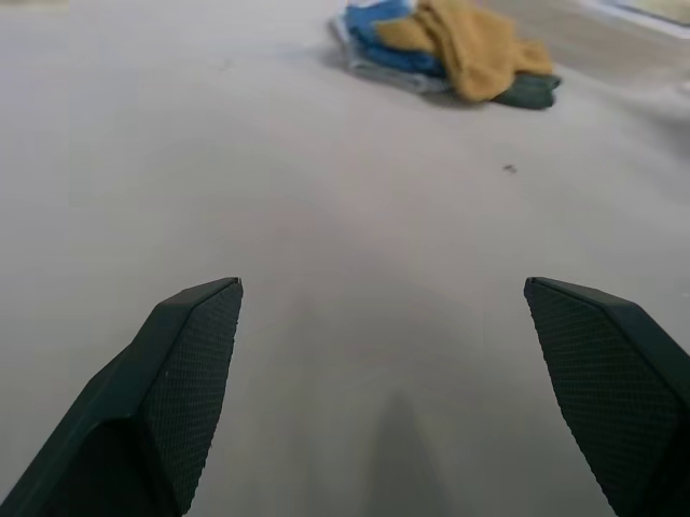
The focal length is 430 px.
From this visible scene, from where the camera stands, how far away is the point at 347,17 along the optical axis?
35.0 centimetres

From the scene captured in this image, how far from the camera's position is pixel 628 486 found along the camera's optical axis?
0.066m

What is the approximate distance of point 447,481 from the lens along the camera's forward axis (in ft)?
0.378

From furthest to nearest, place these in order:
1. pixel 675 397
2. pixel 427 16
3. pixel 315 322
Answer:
1. pixel 427 16
2. pixel 315 322
3. pixel 675 397

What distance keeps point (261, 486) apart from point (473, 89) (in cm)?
29.5

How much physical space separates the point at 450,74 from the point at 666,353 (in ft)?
0.943

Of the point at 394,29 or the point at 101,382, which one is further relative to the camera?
the point at 394,29

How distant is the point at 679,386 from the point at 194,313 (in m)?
0.076

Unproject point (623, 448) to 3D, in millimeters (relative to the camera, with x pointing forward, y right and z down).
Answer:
(67, 44, 30)

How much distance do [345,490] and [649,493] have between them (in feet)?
0.243

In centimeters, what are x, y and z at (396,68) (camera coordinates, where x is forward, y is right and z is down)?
(32.8, 3.9, -15.0)

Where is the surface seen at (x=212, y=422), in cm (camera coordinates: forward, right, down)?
(8.1, -2.6, 3.2)

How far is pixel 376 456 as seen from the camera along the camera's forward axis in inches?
4.77

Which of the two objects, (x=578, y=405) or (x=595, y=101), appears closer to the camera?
(x=578, y=405)

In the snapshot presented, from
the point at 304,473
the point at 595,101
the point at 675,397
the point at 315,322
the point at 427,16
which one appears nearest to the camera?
the point at 675,397

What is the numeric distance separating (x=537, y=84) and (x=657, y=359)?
1.056 feet

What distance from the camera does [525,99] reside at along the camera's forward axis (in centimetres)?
32.5

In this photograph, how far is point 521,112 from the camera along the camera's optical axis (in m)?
0.326

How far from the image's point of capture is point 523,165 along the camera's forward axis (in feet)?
0.865

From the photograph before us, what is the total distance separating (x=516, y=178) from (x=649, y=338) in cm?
20.0

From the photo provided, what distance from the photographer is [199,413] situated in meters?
0.074

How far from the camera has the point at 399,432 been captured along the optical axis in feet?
0.416

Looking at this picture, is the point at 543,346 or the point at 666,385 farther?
the point at 543,346
